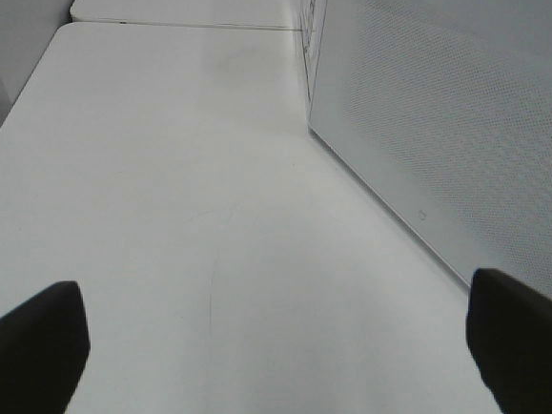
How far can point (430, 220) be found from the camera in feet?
1.376

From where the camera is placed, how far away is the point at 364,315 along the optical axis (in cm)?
39.4

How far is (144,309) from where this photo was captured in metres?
0.385

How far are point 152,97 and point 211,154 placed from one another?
123 millimetres

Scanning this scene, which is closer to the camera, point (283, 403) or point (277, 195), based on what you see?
point (283, 403)

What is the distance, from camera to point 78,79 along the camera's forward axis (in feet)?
1.894

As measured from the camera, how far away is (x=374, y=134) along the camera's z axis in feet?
1.430

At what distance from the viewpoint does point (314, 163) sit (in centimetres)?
50.7

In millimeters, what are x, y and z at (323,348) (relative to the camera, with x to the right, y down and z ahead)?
(37, 109, 373)

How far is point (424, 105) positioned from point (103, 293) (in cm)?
30.0

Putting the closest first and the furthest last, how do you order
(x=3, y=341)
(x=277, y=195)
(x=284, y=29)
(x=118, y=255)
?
(x=3, y=341) < (x=118, y=255) < (x=277, y=195) < (x=284, y=29)

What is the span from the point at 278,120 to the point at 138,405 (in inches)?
13.23

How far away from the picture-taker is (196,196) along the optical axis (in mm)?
467

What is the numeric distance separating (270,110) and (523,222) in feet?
1.038

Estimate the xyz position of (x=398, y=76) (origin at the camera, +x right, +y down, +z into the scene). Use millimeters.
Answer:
(99, -106, 379)

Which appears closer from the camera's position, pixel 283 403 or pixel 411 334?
pixel 283 403

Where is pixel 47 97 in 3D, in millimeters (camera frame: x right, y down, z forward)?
(-269, -129, 551)

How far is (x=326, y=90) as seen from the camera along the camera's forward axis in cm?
46.9

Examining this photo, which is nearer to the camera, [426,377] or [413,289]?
[426,377]

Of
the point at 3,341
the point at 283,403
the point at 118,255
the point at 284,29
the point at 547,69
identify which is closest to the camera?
the point at 3,341

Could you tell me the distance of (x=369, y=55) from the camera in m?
0.397

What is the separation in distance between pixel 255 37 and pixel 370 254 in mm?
387

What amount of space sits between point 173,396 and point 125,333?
0.063 metres
